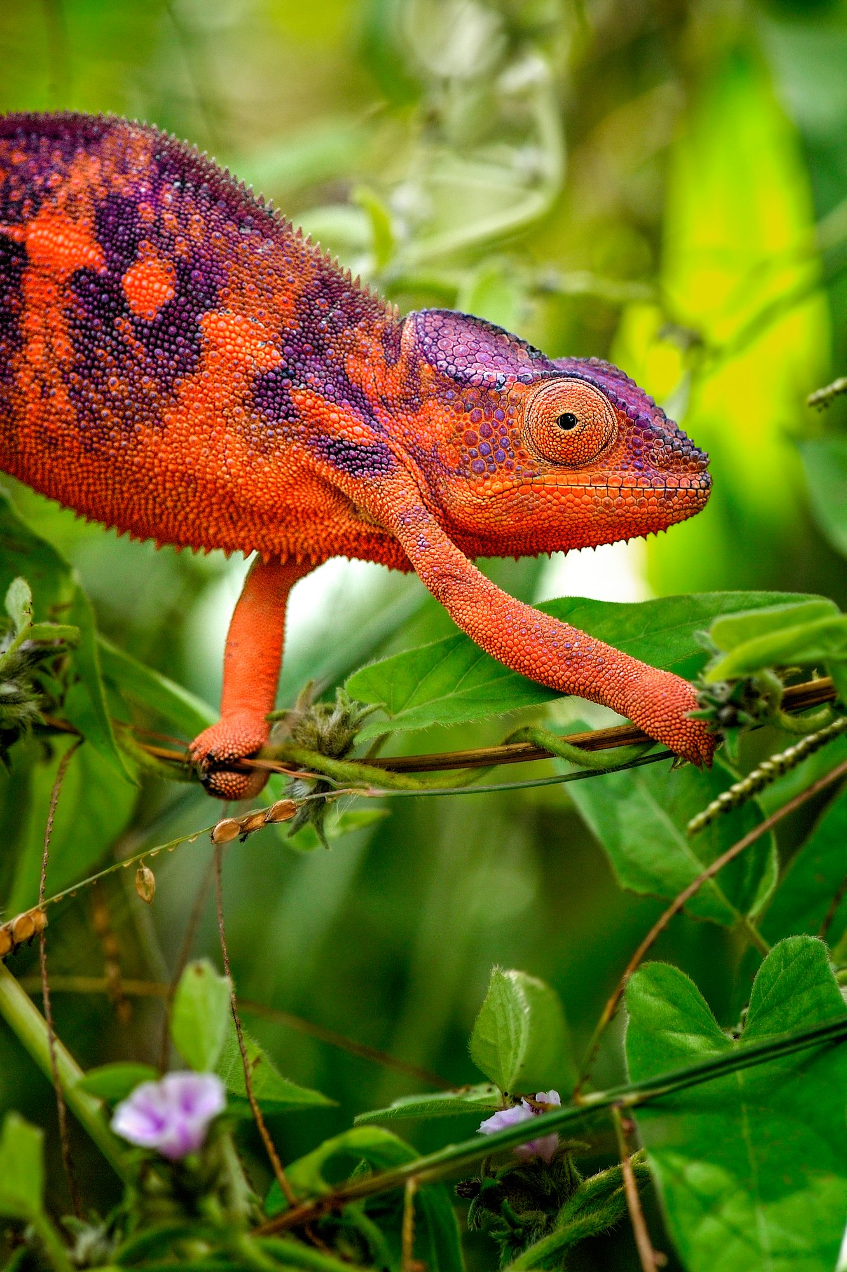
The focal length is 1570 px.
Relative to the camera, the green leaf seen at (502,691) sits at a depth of 18.3 cm.
